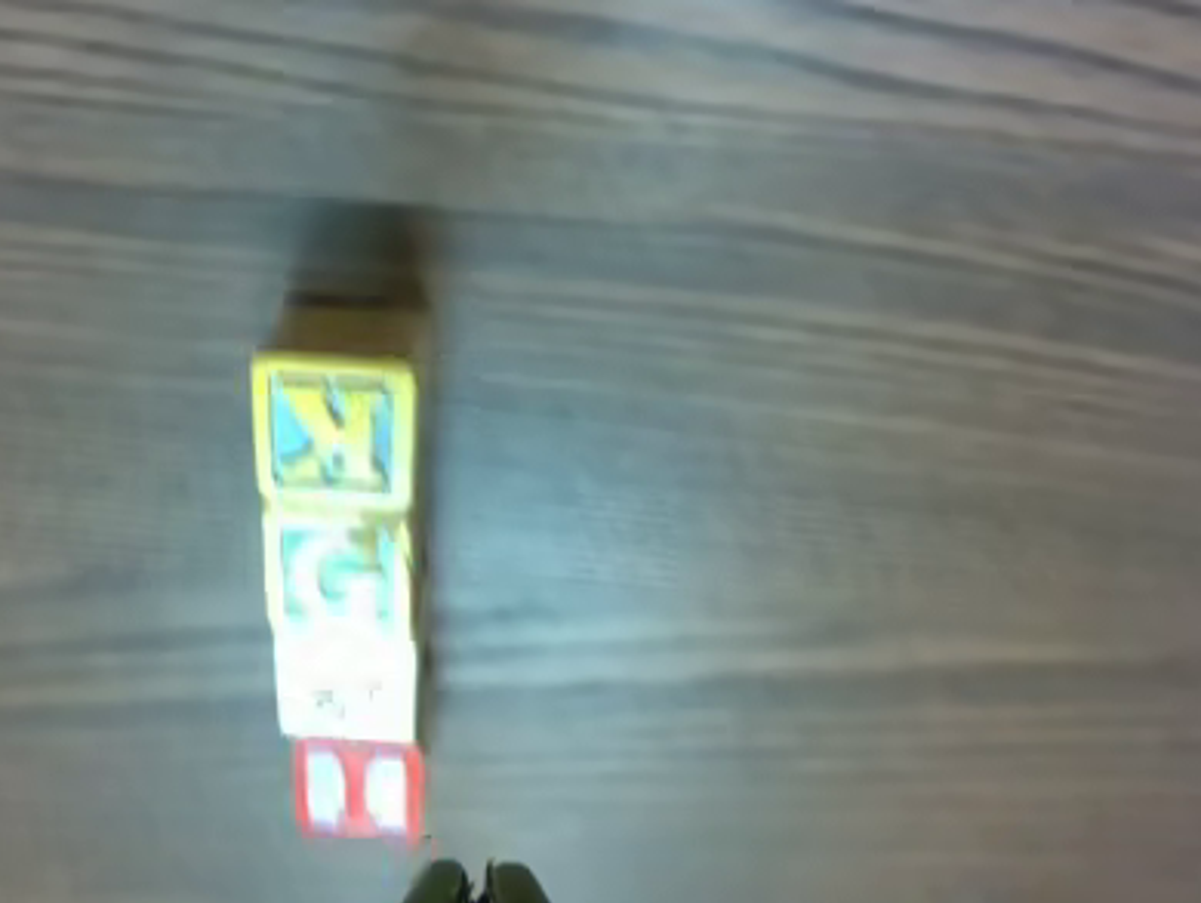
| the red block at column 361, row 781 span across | 1.2 inches. |
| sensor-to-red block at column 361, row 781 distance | 9.0 inches. |
